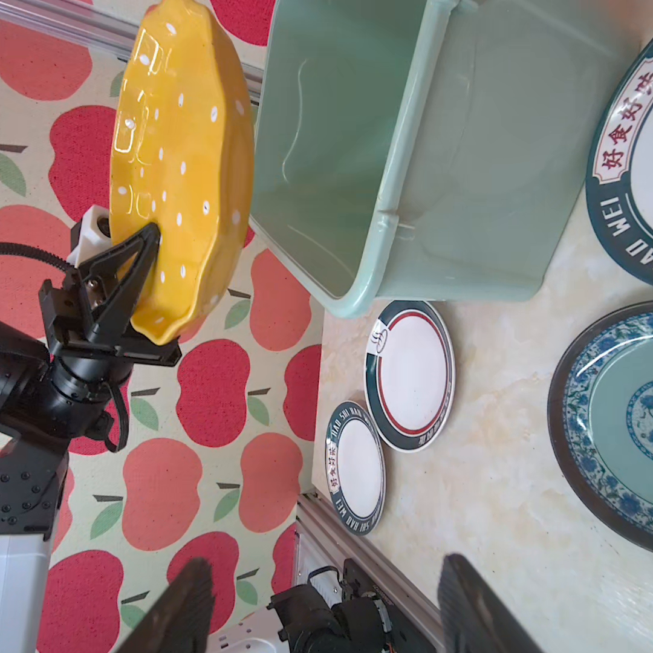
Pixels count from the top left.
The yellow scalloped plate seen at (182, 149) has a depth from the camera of 0.258 m.
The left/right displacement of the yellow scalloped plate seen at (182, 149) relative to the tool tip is 0.087 m to the left.
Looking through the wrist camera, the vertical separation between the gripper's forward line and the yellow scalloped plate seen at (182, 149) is 0.076 m up.
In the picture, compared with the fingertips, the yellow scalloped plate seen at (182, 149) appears higher.
